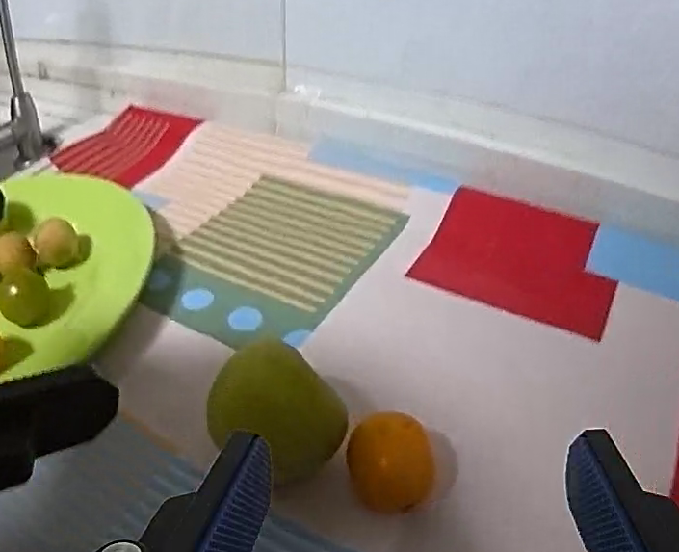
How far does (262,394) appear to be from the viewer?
190 millimetres

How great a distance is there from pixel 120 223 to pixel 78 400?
23.6 cm

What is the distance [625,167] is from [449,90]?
0.118 metres

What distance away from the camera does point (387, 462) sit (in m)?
0.192

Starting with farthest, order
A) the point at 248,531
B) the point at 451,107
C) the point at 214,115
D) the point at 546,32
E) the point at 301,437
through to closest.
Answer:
1. the point at 214,115
2. the point at 451,107
3. the point at 546,32
4. the point at 301,437
5. the point at 248,531

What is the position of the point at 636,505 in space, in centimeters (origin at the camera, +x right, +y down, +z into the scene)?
(4.8, 3.8, 8.4)

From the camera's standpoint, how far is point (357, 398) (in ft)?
0.808

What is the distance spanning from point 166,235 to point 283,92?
14.1cm

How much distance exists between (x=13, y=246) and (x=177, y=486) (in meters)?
0.174

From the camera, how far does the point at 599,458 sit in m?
0.098

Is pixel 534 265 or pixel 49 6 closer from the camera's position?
pixel 534 265

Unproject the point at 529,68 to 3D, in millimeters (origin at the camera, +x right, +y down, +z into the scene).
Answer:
(108, -121, 317)

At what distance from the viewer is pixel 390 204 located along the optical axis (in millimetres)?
355

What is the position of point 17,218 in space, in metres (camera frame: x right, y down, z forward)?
(-0.213, -0.037, 0.349)

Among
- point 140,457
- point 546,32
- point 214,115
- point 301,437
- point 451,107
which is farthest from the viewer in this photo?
point 214,115

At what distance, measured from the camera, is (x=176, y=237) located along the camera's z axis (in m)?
0.342

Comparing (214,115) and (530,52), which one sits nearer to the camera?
(530,52)

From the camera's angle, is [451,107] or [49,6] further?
[49,6]

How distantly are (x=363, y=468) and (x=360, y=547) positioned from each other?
0.029 m

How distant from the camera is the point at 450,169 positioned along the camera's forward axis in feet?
1.184

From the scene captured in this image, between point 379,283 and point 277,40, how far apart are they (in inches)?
8.08

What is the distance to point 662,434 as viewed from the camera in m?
0.220

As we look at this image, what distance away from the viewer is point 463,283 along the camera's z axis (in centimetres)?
30.2
